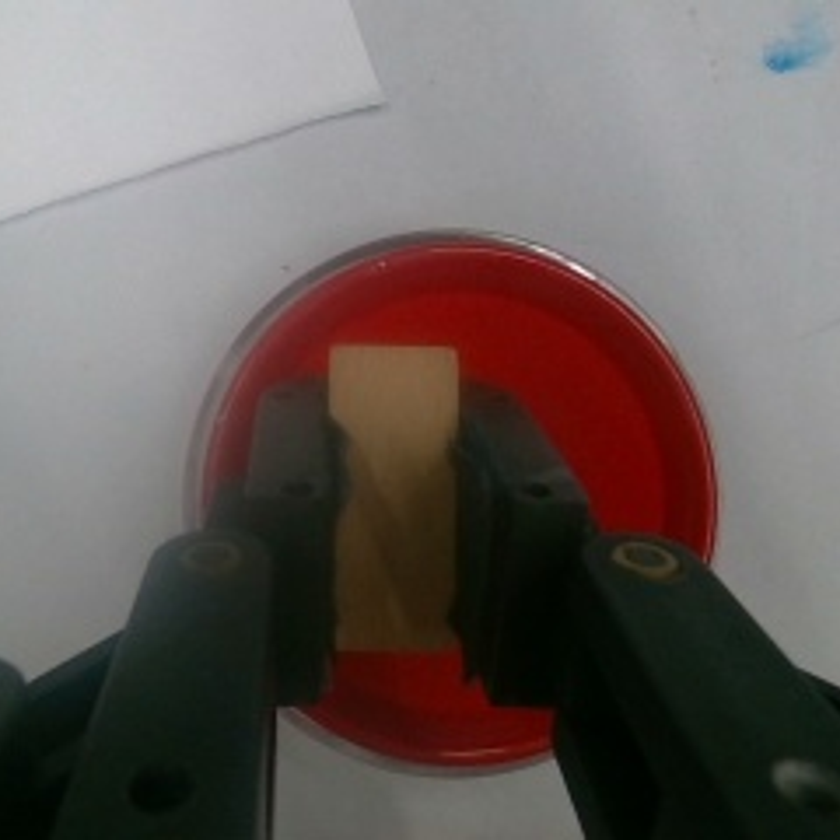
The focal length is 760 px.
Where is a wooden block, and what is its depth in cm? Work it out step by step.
Pixel: (390, 383)
Opposite edges: (393, 348), (393, 649)
Apparent span = 649 − 348 = 301 px
Actual span ≈ 3.7 cm
Distance from the camera = focal length × actual span ÷ apparent span = 760 × 3.7 ÷ 301 = 9.3 cm
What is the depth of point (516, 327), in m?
0.12
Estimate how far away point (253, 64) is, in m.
0.12
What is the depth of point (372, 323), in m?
0.11
